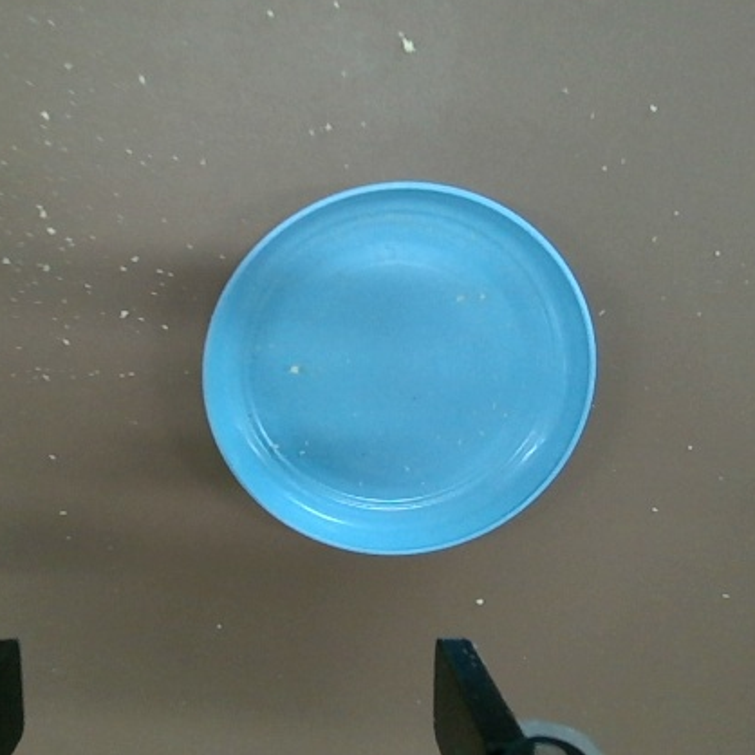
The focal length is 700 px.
The blue plate less wide than 10 cm?
no
